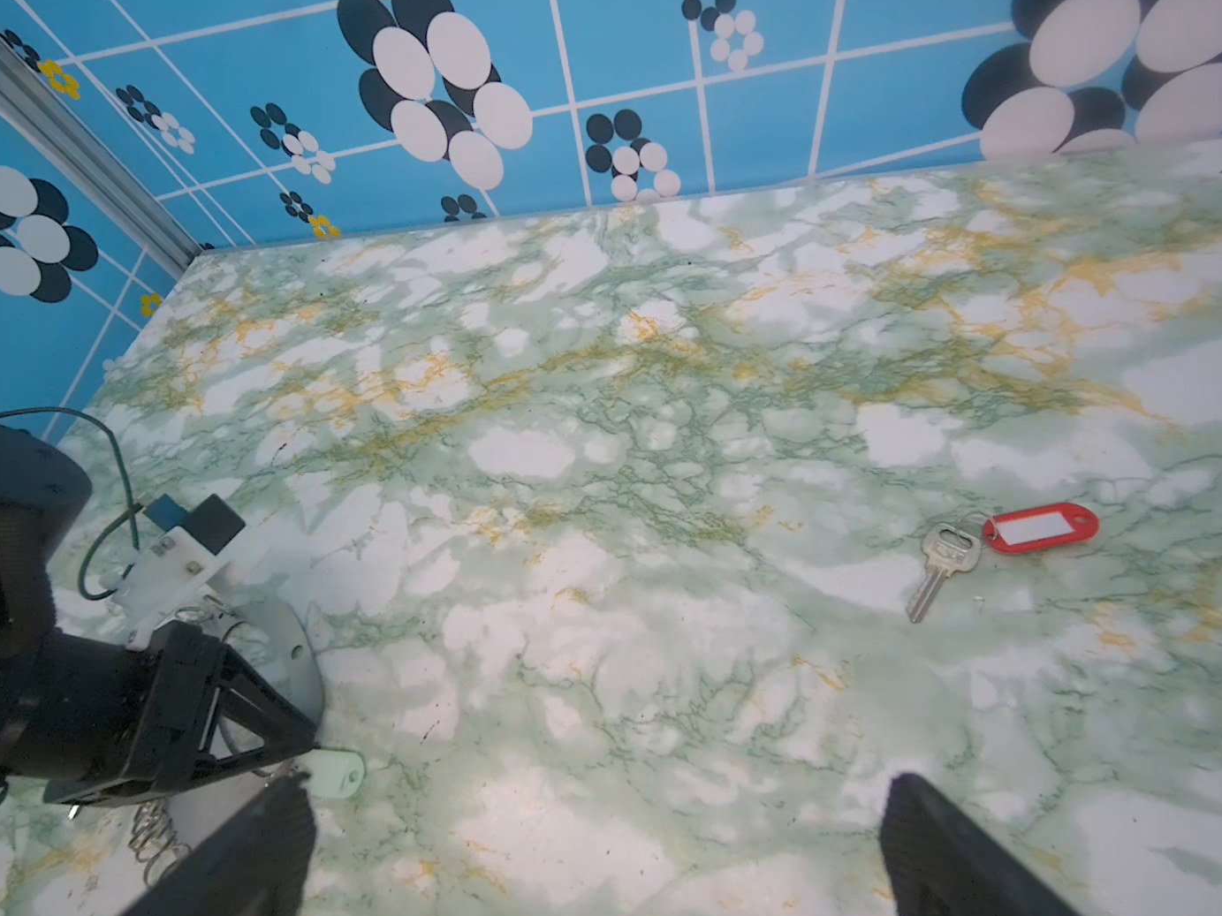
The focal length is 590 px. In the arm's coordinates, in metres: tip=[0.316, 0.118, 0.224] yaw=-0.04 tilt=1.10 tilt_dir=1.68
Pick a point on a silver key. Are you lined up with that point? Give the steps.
Silver key: at (950, 547)
Spot straight below the gripper: (724, 870)
Offset right in the image ≈ 0.130 m
Offset up in the image ≈ 0.127 m
Image right, in the arm's axes = (cos(yaw), sin(yaw)) = (cos(-0.04), sin(-0.04)) = (0.999, -0.040)
Image up, in the arm's axes = (-sin(yaw), cos(yaw)) = (0.040, 0.999)
Move = offset right * image right + offset up * image up = 0.130 * (0.999, -0.040) + 0.127 * (0.040, 0.999) = (0.135, 0.122) m
New position = tip + move = (0.316, 0.118) + (0.135, 0.122) = (0.451, 0.240) m
Length of the move = sqrt(0.135^2 + 0.122^2) = 0.182 m
Lined up (within 0.02 m)? 0.182 >= 0.02, so no
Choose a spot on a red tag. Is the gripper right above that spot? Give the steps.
Red tag: at (1051, 525)
Spot straight below the gripper: (724, 870)
Offset right in the image ≈ 0.176 m
Offset up in the image ≈ 0.130 m
Image right, in the arm's axes = (cos(yaw), sin(yaw)) = (cos(-0.04), sin(-0.04)) = (0.999, -0.040)
Image up, in the arm's axes = (-sin(yaw), cos(yaw)) = (0.040, 0.999)
Move = offset right * image right + offset up * image up = 0.176 * (0.999, -0.040) + 0.130 * (0.040, 0.999) = (0.181, 0.123) m
New position = tip + move = (0.316, 0.118) + (0.181, 0.123) = (0.497, 0.241) m
Length of the move = sqrt(0.181^2 + 0.123^2) = 0.219 m
Lined up (within 0.02 m)? 0.219 >= 0.02, so no
